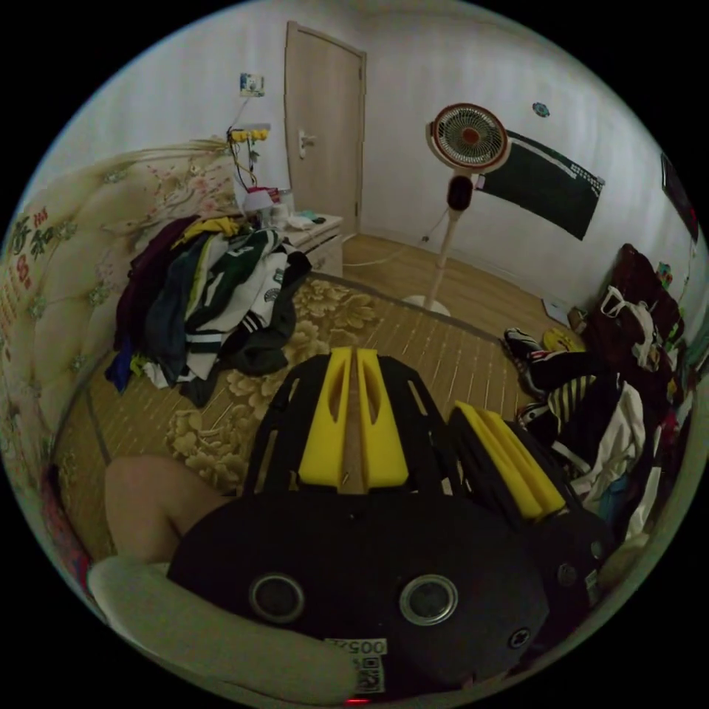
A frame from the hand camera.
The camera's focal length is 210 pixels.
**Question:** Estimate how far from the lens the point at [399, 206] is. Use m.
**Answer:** 2.624 meters

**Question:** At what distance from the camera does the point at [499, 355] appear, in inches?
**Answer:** 32.4 inches

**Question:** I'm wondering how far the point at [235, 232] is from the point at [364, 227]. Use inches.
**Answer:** 118.3 inches

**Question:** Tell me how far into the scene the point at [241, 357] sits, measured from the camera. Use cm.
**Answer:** 64.7 centimeters

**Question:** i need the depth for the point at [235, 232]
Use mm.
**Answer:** 772 millimeters

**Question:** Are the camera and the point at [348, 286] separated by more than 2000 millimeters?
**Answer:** No

